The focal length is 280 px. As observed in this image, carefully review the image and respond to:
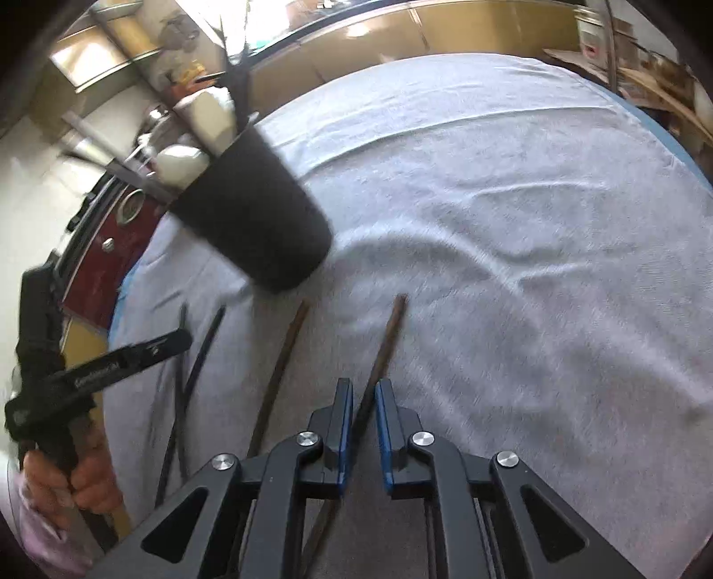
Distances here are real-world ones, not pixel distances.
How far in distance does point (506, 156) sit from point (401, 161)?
8.5cm

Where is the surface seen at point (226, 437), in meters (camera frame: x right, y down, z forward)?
(-0.090, 0.082, 0.154)

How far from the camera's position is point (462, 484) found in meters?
0.056

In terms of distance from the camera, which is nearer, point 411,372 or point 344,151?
point 411,372

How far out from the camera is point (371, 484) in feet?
0.363

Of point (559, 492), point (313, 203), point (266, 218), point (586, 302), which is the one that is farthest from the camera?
point (313, 203)

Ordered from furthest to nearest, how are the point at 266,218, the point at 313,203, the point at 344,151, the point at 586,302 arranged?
1. the point at 344,151
2. the point at 313,203
3. the point at 266,218
4. the point at 586,302

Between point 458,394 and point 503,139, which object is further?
point 503,139

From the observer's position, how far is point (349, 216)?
19.1 centimetres

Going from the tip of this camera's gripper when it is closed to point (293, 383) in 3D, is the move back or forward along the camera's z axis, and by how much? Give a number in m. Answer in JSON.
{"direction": "forward", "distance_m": 0.022}

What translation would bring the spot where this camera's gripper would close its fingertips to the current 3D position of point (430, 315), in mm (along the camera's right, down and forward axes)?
(34, -36, 6)

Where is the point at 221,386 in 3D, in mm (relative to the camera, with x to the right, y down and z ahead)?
(-100, 52, 174)

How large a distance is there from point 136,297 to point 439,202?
45.7cm

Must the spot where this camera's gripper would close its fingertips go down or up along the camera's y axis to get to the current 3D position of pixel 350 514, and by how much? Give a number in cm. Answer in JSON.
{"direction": "down", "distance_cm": 6.1}

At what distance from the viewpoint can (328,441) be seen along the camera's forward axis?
0.076 metres

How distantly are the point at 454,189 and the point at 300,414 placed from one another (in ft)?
0.560

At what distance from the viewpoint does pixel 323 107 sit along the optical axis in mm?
344

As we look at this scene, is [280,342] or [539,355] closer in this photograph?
[539,355]

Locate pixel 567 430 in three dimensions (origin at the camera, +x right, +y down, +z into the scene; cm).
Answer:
(8.9, 5.0, 8.5)

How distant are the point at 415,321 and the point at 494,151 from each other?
152 mm

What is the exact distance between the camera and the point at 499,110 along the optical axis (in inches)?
7.30

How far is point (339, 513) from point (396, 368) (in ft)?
0.263

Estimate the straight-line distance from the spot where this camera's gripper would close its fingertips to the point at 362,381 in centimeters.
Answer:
0.7

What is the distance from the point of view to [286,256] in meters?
0.160

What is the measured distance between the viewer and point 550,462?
8.3 centimetres

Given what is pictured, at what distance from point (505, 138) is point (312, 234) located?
0.175m

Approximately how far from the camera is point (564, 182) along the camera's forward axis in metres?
0.130
